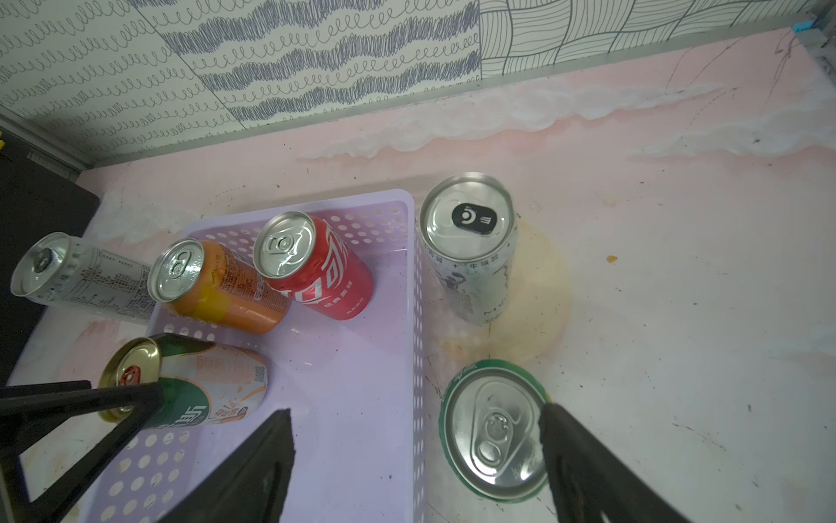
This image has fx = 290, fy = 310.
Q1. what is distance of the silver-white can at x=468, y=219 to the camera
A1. 6.5 inches

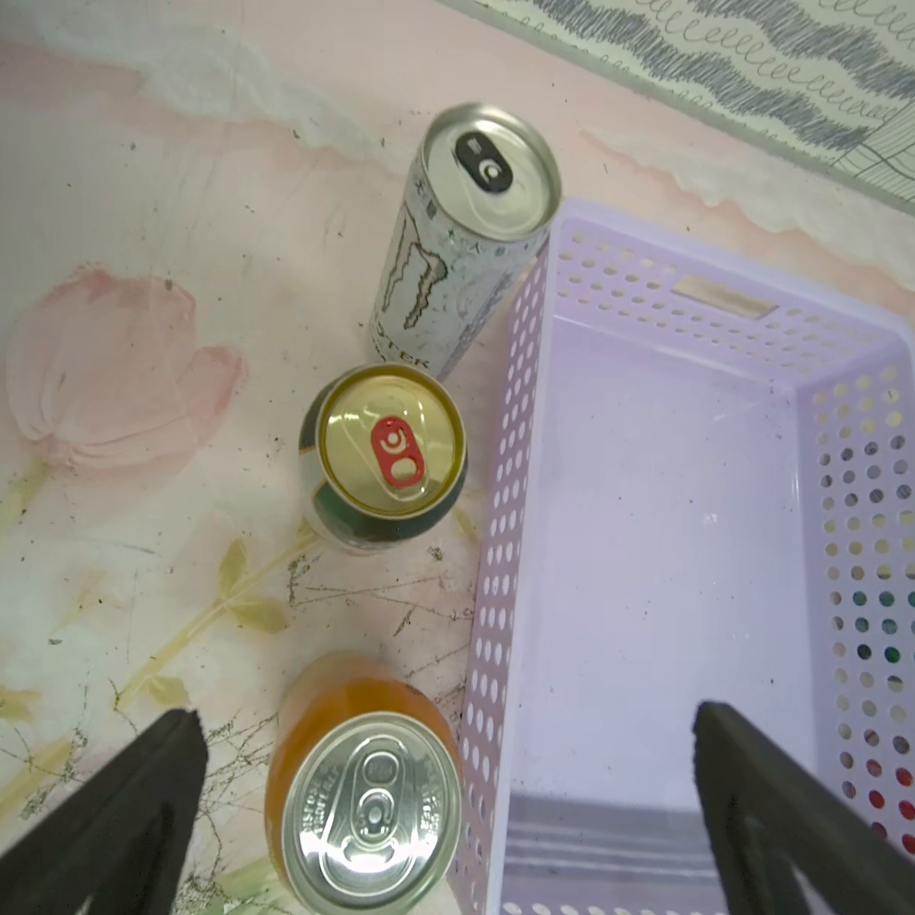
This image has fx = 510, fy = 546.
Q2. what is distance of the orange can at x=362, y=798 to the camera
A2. 6.1 inches

